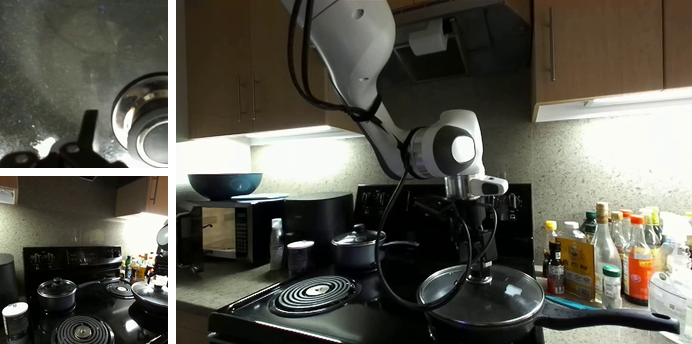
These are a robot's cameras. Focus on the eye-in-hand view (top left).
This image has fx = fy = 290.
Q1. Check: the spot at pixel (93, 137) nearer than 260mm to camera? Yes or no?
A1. yes

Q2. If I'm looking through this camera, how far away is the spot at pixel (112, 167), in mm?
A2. It's about 94mm away.

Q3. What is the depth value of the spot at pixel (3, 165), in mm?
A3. Close to 107mm.

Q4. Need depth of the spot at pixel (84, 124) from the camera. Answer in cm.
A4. About 13.6cm.

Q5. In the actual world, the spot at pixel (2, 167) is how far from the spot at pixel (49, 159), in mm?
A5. Approximately 19mm.

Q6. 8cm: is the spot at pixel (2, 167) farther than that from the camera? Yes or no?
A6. yes

